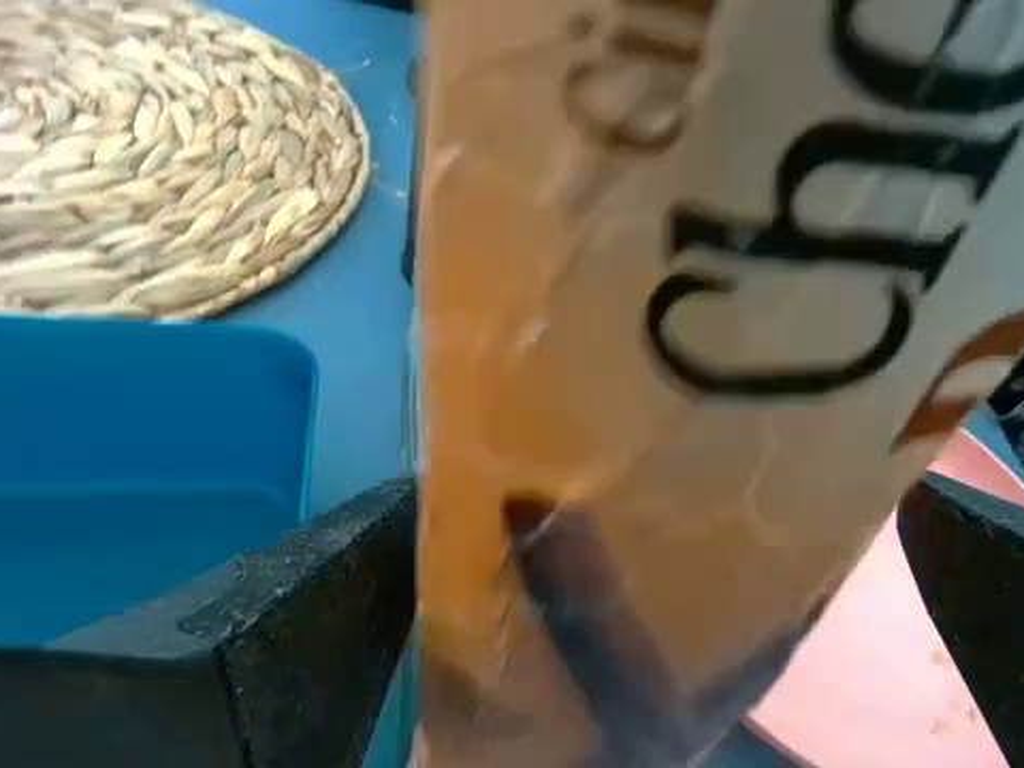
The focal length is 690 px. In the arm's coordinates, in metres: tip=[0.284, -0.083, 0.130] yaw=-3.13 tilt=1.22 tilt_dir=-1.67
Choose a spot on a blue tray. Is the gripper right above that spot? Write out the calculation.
Blue tray: at (116, 436)
Where the gripper would land: below the picture
Error right in the picture: about -0.135 m
Error up in the picture: about 0.075 m
Picture right, in the arm's axes = (cos(yaw), sin(yaw)) = (cos(-3.13), sin(-3.13)) = (-1.000, -0.012)
Picture up, in the arm's axes = (-sin(yaw), cos(yaw)) = (0.012, -1.000)
Move = error right * picture right + error up * picture up = -0.135 * (-1.000, -0.012) + 0.075 * (0.012, -1.000) = (0.136, -0.073) m
New position = tip + move = (0.284, -0.083) + (0.136, -0.073) = (0.420, -0.156) m
Distance to move = sqrt(0.136^2 + (-0.073)^2) = 0.154 m
Lined up (within 0.02 m)? 0.154 >= 0.02, so no
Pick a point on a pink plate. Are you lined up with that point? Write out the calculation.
Pink plate: at (869, 707)
Where the gripper would land: below the picture
Error right in the picture: about 0.120 m
Error up in the picture: about 0.039 m
Picture right, in the arm's axes = (cos(yaw), sin(yaw)) = (cos(-3.13), sin(-3.13)) = (-1.000, -0.012)
Picture up, in the arm's axes = (-sin(yaw), cos(yaw)) = (0.012, -1.000)
Move = error right * picture right + error up * picture up = 0.120 * (-1.000, -0.012) + 0.039 * (0.012, -1.000) = (-0.120, -0.040) m
New position = tip + move = (0.284, -0.083) + (-0.120, -0.040) = (0.164, -0.123) m
Distance to move = sqrt((-0.120)^2 + (-0.040)^2) = 0.126 m
Lined up (within 0.02 m)? 0.126 >= 0.02, so no
